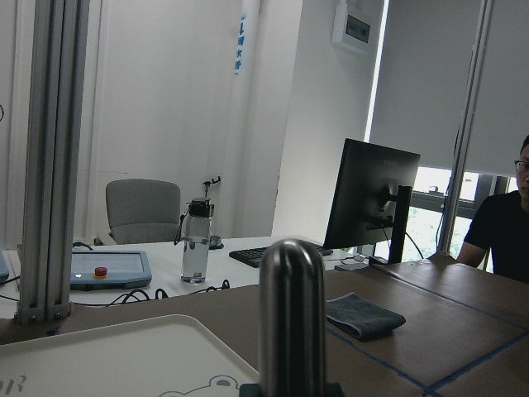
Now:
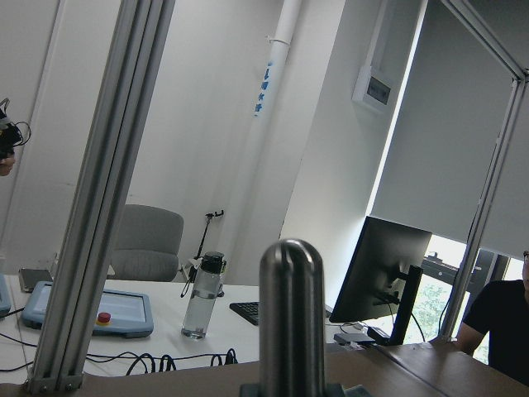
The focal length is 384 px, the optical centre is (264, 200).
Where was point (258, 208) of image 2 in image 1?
[252, 168]
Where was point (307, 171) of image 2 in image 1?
[295, 122]
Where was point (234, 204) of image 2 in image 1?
[228, 166]
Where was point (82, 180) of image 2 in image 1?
[29, 110]
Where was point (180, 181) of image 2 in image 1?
[172, 152]
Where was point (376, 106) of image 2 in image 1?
[357, 46]
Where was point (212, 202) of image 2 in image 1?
[207, 169]
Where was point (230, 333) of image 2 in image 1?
[229, 276]
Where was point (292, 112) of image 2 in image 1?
[272, 64]
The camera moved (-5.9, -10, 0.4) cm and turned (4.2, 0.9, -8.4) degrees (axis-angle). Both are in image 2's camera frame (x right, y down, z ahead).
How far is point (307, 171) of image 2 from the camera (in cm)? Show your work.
Same point in image 1: (295, 122)
Lens distortion: small
With the camera's turn undone = (295, 122) rotated by (-4.2, -0.9, 8.4) degrees = (298, 156)
Parallax in y = 156 - 171 = -15 px
Pixels from centre = 156 - 200 = -44 px
Depth = (focal length * move down - pixels from centre * move ahead) / parallax = (384 * (-10) - (-44) * 0.4) / (-15) = (-3840 - (-17.6)) / (-15) = -3822.4 / (-15) = 254.8 cm
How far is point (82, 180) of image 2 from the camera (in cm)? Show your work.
Same point in image 1: (29, 110)
Lens distortion: small
With the camera's turn undone = (29, 110) rotated by (-4.2, -0.9, 8.4) degrees = (38, 105)
Parallax in y = 105 - 180 = -75 px
Pixels from centre = 105 - 200 = -95 px
Depth = (focal length * move down - pixels from centre * move ahead) / parallax = (384 * (-10) - (-95) * 0.4) / (-75) = (-3840 - (-38)) / (-75) = -3802 / (-75) = 50.7 cm
